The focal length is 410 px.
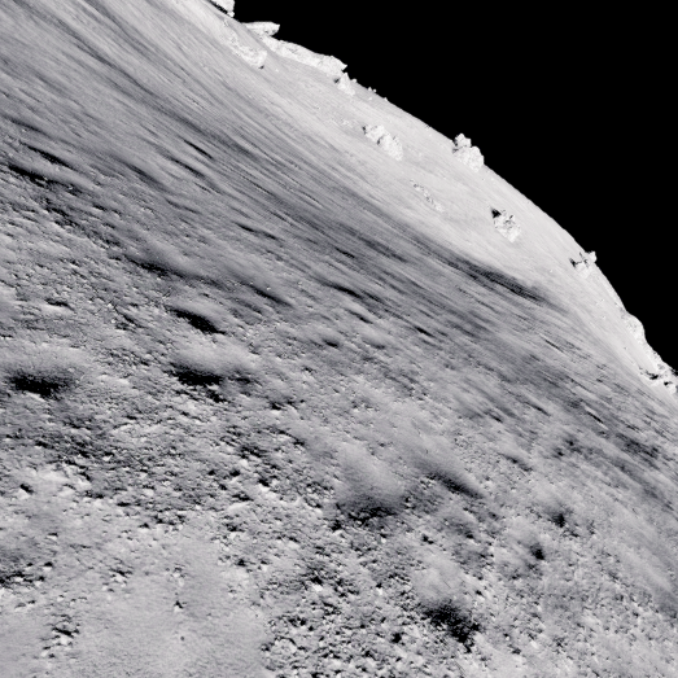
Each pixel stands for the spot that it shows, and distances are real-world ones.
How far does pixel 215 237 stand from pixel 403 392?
447 centimetres

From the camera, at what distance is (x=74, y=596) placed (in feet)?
7.96

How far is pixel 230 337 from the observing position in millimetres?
5307

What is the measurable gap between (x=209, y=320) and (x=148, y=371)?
139 cm

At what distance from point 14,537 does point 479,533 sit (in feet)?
14.6

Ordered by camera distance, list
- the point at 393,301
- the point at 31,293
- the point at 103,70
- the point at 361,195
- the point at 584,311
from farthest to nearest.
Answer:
the point at 584,311
the point at 361,195
the point at 103,70
the point at 393,301
the point at 31,293

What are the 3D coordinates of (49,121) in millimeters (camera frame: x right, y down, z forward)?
(-5400, -4114, 8083)

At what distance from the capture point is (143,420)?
11.8 feet

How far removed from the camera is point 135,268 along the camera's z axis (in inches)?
212

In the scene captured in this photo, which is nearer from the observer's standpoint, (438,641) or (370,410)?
(438,641)

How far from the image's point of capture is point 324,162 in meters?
40.7

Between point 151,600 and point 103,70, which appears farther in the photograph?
point 103,70

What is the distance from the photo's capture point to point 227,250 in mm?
7640

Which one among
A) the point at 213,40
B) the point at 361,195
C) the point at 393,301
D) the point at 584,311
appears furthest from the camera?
the point at 584,311

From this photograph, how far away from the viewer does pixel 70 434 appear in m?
3.16

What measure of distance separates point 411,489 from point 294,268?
5.50 m

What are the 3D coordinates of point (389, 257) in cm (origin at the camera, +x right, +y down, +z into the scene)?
(218, -346, 1723)

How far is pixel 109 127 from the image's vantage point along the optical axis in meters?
10.0

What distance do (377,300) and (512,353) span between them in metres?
6.61

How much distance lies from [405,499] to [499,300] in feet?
79.1

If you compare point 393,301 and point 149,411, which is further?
point 393,301

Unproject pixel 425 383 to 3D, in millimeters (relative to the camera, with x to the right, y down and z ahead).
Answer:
(1653, 814, 7713)

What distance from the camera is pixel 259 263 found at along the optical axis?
8.02 meters
